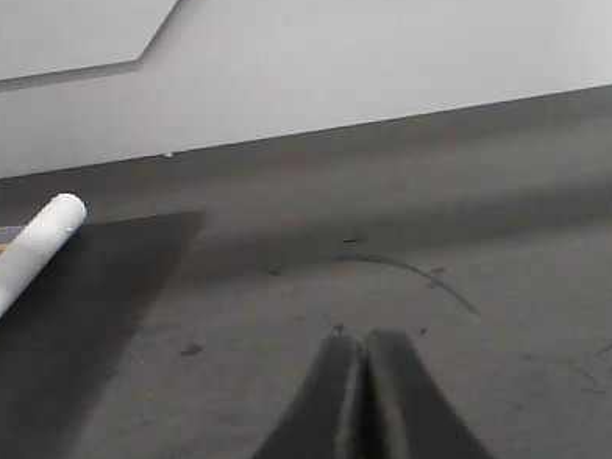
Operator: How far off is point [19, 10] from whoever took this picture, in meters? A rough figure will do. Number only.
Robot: 0.94
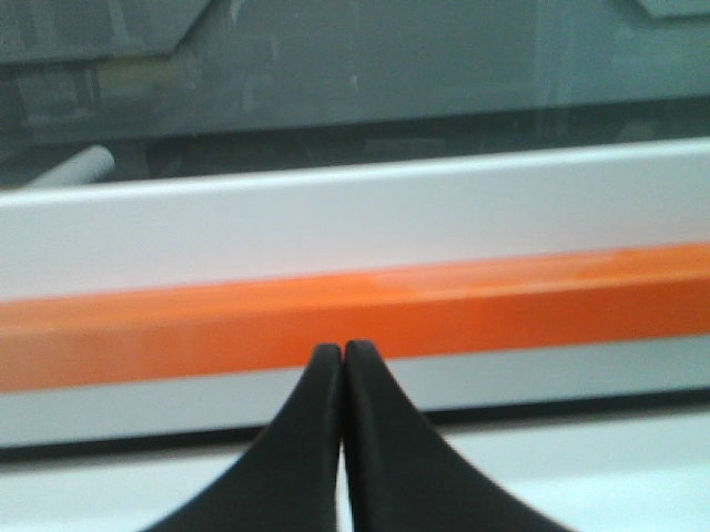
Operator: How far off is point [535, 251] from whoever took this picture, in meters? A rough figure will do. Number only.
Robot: 0.19
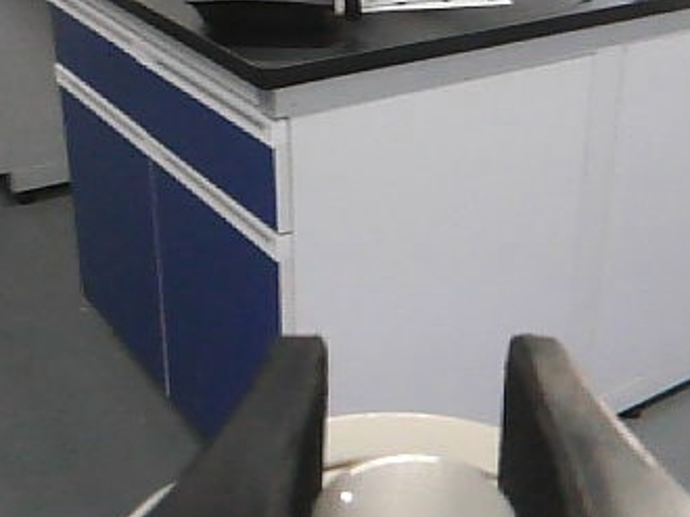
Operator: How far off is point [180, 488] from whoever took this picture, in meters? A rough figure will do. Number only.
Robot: 0.09
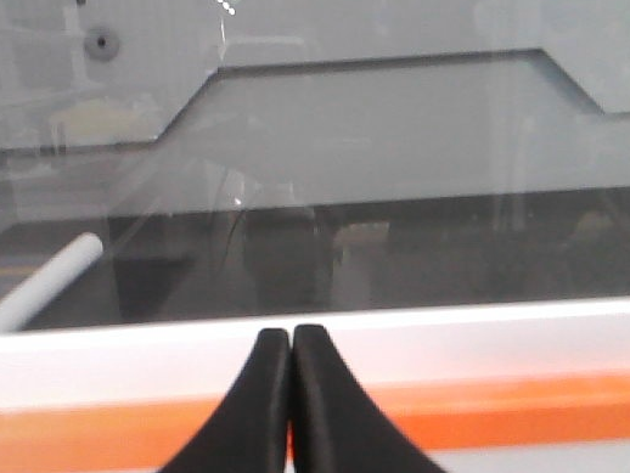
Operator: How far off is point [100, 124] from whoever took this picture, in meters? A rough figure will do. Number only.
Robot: 0.93
